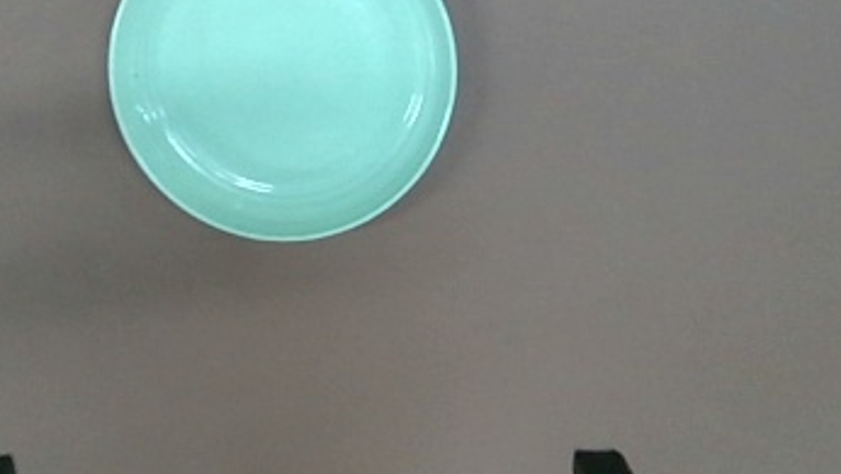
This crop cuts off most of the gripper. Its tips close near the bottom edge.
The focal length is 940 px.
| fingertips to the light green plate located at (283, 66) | left by 2.9 cm, up by 5.0 cm, forward by 40.1 cm |
